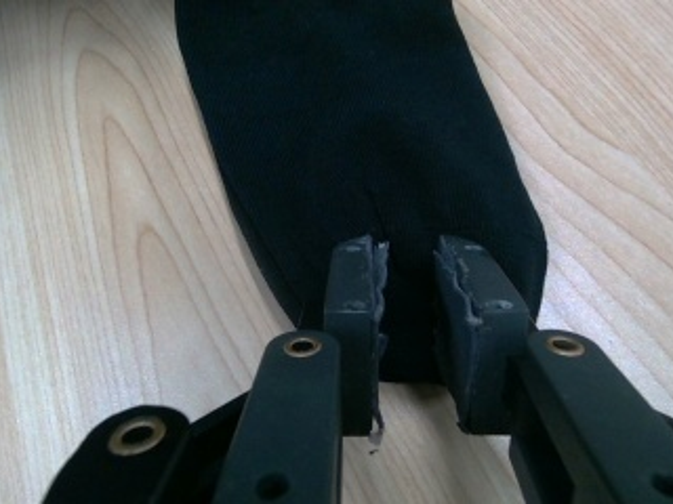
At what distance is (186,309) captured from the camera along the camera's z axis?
0.13m

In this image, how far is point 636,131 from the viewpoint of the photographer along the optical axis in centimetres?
12.3

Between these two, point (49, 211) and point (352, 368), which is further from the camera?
point (49, 211)

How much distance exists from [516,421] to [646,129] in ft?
0.33

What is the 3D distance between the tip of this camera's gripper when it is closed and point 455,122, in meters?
0.04

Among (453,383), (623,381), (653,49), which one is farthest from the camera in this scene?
(653,49)

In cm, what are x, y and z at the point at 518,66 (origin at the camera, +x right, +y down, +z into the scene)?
(5.8, -5.9, 14.0)

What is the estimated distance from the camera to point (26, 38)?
190 millimetres

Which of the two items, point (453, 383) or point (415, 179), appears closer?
point (453, 383)

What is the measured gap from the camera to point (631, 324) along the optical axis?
0.10m

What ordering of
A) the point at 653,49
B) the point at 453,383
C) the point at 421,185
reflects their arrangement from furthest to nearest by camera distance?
the point at 653,49, the point at 421,185, the point at 453,383

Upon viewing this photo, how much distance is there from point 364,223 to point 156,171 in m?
0.08

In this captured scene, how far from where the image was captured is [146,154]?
0.15 m

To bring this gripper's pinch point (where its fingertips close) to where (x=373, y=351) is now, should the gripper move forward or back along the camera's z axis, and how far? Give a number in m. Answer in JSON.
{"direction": "back", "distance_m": 0.036}

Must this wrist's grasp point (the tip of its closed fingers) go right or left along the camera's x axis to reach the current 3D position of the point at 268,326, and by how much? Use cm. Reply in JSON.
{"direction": "left", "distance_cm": 3.4}

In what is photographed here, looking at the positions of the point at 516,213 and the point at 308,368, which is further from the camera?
the point at 516,213

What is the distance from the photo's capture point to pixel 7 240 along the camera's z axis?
14.8 cm

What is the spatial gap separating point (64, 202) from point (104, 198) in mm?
14

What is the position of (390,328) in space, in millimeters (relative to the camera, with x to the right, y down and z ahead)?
(11, 16, 94)

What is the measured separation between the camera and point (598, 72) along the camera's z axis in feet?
0.44

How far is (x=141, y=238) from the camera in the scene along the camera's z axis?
139mm

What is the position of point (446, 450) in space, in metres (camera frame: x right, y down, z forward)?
(0.025, 0.044, 0.100)

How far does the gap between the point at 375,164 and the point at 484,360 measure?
0.197 ft

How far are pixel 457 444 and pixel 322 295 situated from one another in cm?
4.5

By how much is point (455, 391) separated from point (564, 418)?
0.03 metres

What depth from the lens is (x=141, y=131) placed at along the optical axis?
0.516 ft

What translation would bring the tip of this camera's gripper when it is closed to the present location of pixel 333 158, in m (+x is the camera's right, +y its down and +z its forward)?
(-0.018, -0.031, 0.009)
